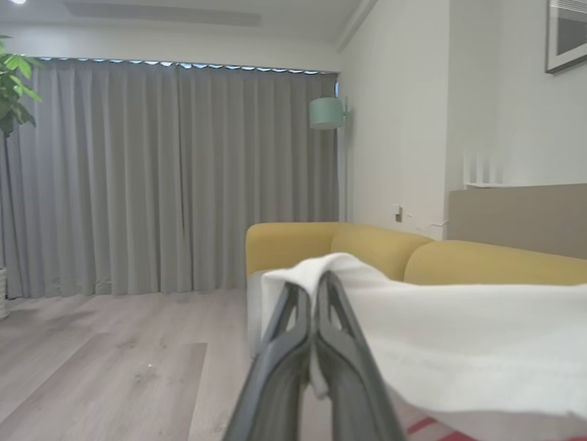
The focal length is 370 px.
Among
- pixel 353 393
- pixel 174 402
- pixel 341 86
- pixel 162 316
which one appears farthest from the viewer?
pixel 341 86

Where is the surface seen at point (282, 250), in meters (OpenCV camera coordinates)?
(-0.081, 0.230, 2.787)

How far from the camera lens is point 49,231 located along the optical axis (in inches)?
132.88

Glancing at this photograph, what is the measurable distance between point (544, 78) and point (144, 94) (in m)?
3.105

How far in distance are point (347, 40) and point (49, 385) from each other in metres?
3.354

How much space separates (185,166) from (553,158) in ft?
9.608

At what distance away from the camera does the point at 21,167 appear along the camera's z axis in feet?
10.896

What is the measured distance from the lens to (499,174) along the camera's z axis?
5.853 feet

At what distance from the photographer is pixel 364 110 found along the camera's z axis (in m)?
3.005

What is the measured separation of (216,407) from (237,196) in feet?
7.772

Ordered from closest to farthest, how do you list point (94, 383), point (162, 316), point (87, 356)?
point (94, 383) → point (87, 356) → point (162, 316)

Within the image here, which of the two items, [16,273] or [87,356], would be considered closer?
[87,356]

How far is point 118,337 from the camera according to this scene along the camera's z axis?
7.612ft

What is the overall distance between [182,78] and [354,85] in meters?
1.563

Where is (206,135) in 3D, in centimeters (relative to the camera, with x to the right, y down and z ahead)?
(-80.4, -78.6, 355.6)

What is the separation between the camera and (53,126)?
11.004ft

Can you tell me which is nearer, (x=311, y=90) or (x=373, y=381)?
(x=373, y=381)

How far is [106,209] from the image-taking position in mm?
3434

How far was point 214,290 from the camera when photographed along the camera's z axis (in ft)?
11.712

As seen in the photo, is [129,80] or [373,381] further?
[129,80]

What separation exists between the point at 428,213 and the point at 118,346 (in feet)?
6.323

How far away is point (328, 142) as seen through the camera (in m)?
3.747

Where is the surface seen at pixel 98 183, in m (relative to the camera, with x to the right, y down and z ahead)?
(-1.748, -0.331, 3.426)
